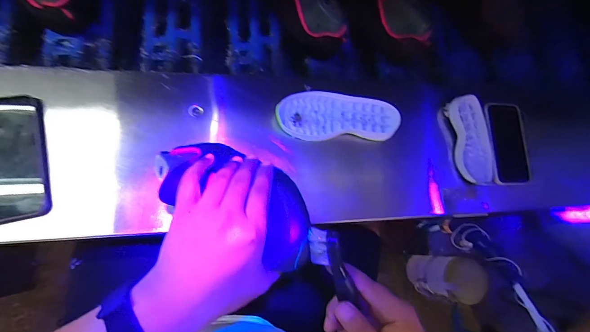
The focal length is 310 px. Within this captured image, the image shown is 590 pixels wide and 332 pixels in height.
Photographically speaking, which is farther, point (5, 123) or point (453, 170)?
point (453, 170)

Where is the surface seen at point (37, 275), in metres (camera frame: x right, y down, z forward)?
(-0.462, 0.196, 0.562)

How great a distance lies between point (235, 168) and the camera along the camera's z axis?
0.312m

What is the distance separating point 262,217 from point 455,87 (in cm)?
53.7

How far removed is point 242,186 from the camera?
0.960ft

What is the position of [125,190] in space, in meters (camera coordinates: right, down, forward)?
(-0.282, 0.041, 0.521)

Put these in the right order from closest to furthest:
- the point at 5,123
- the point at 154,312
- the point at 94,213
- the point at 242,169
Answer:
the point at 154,312 → the point at 242,169 → the point at 5,123 → the point at 94,213

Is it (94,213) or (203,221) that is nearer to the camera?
(203,221)

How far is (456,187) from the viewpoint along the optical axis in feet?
1.844

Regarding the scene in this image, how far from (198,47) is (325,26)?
0.225 meters

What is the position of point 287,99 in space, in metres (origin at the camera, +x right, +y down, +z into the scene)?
(-0.013, -0.107, 0.508)

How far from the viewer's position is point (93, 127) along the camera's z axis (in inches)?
18.82

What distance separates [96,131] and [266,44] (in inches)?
12.61

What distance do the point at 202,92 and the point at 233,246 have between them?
0.378 meters

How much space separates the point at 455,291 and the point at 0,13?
0.878m

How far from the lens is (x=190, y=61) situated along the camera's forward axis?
546 millimetres

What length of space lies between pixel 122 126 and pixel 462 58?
0.673 metres

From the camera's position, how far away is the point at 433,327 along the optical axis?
98.5cm

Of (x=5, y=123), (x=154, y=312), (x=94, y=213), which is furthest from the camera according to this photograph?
(x=94, y=213)

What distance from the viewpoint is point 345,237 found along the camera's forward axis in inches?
28.06

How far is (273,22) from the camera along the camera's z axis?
590mm

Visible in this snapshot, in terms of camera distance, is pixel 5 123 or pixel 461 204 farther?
pixel 461 204

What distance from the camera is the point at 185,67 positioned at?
54.2cm
